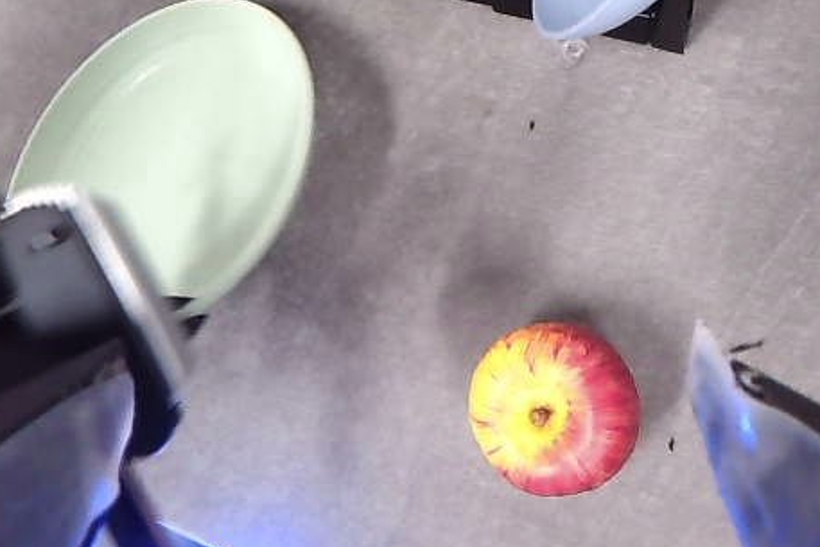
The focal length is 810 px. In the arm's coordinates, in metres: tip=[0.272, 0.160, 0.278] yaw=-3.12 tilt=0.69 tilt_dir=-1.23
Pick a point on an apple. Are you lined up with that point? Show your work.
Apple: at (553, 409)
Going straight down, the gripper lands at: (541, 409)
Error right in the picture ≈ 0.005 m
Error up in the picture ≈ 0.000 m
Picture right, in the arm's axes = (cos(yaw), sin(yaw)) = (cos(-3.12), sin(-3.12)) = (-1.000, -0.022)
Picture up, in the arm's axes = (-sin(yaw), cos(yaw)) = (0.022, -1.000)
Move = error right × picture right + error up × picture up = 0.005 × (-1.000, -0.022) + 0.000 × (0.022, -1.000) = (-0.005, 0.000) m
Target = tip + move = (0.272, 0.160) + (-0.005, 0.000) = (0.267, 0.160) m
Length of the move = √((-0.005)² + 0.000²) = 0.005 m
Lined up (within 0.02 m)? 0.005 < 0.02, so yes
